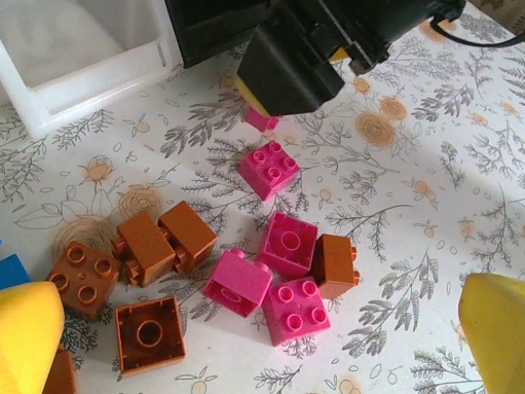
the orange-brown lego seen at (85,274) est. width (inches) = 1.3
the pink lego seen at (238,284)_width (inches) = 1.2
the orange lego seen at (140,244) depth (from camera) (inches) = 8.6
